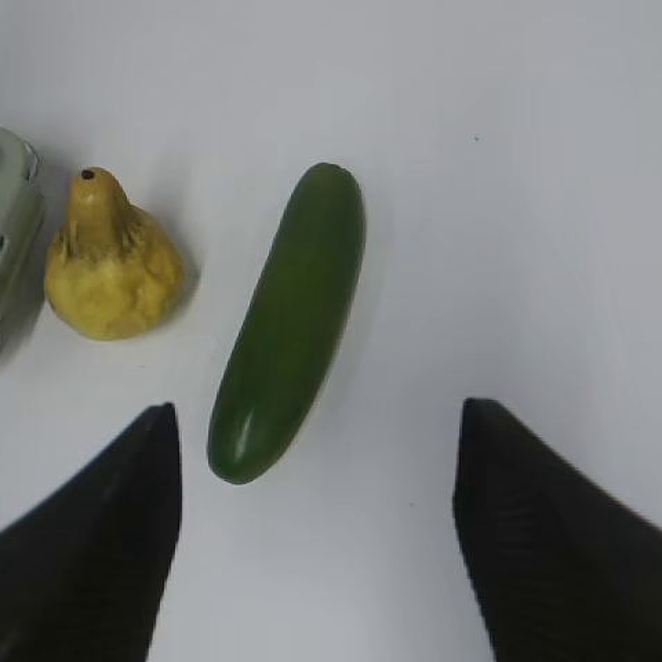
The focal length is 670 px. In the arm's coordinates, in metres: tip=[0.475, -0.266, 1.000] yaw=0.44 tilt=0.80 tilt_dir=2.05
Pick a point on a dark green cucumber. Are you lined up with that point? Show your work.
Dark green cucumber: pixel (298, 311)
Spot straight below the gripper: (326, 523)
Error right in the picture ≈ -0.012 m
Error up in the picture ≈ 0.096 m
Picture right, in the arm's axes = (cos(yaw), sin(yaw)) = (cos(0.44), sin(0.44)) = (0.905, 0.426)
Picture up, in the arm's axes = (-sin(yaw), cos(yaw)) = (-0.426, 0.905)
Move = error right × picture right + error up × picture up = -0.012 × (0.905, 0.426) + 0.096 × (-0.426, 0.905) = (-0.052, 0.082) m
Goal = tip + move = (0.475, -0.266) + (-0.052, 0.082) = (0.423, -0.184) m
Distance to move = √((-0.052)² + 0.082²) = 0.097 m
Lined up (within 0.02 m)? 0.097 ≥ 0.02, so no
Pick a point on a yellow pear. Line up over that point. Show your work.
Yellow pear: pixel (115, 268)
Spot straight below the gripper: (326, 523)
Error right in the picture ≈ -0.097 m
Error up in the picture ≈ 0.112 m
Picture right, in the arm's axes = (cos(yaw), sin(yaw)) = (cos(0.44), sin(0.44)) = (0.905, 0.426)
Picture up, in the arm's axes = (-sin(yaw), cos(yaw)) = (-0.426, 0.905)
Move = error right × picture right + error up × picture up = -0.097 × (0.905, 0.426) + 0.112 × (-0.426, 0.905) = (-0.135, 0.060) m
Goal = tip + move = (0.475, -0.266) + (-0.135, 0.060) = (0.340, -0.206) m
Distance to move = √((-0.135)² + 0.060²) = 0.148 m
Already lined up (within 0.02 m)? 0.148 ≥ 0.02, so no
